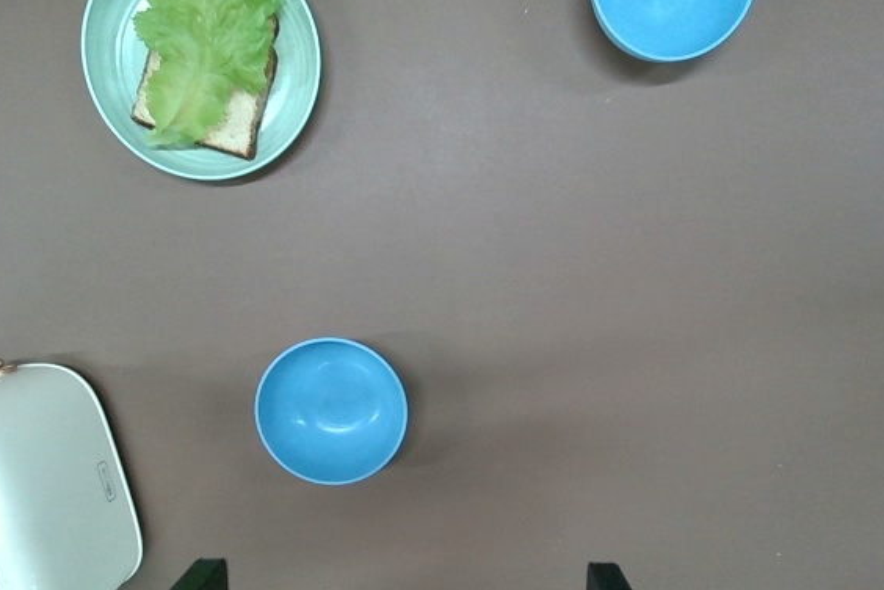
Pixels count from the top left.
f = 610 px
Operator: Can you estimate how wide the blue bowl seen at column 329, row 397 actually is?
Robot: approximately 0.14 m
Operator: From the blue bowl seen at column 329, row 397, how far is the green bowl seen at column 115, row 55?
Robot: approximately 0.36 m
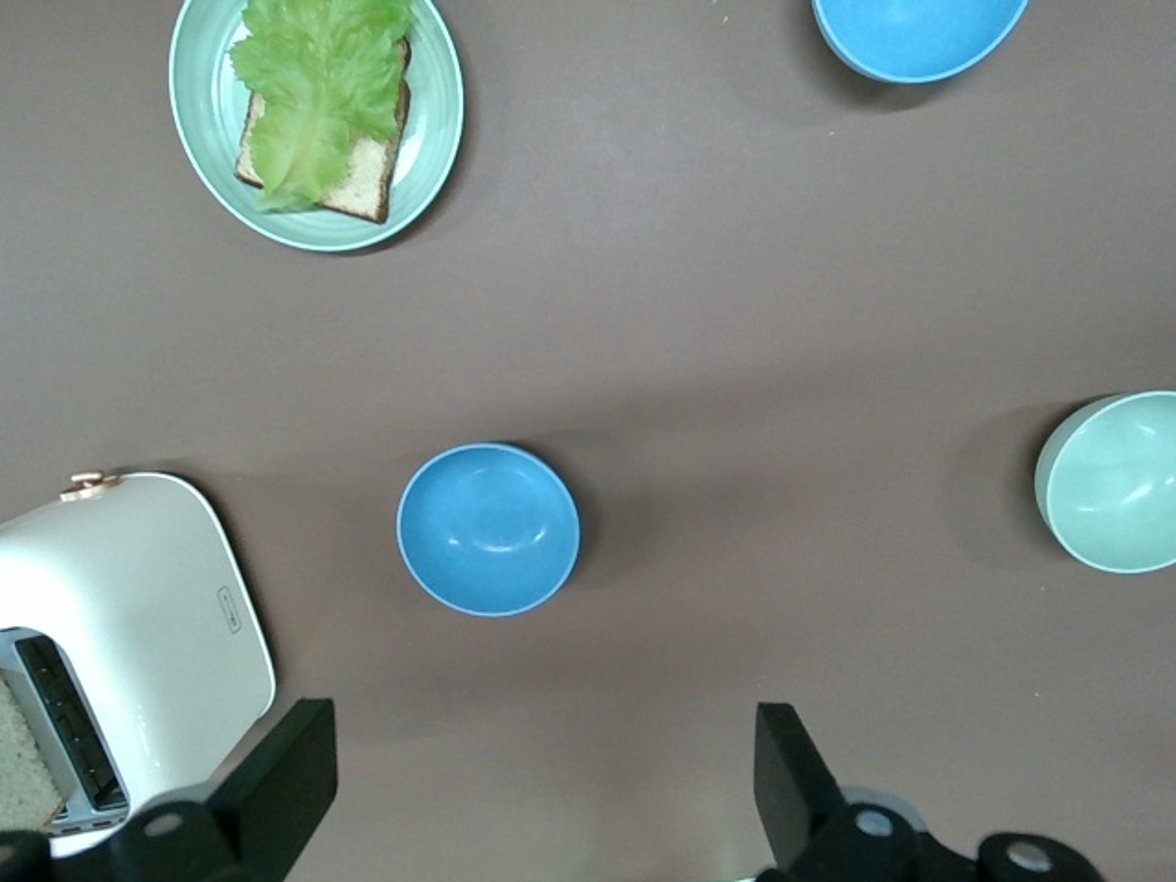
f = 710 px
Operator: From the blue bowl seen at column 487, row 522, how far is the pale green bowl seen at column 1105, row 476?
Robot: approximately 0.48 m
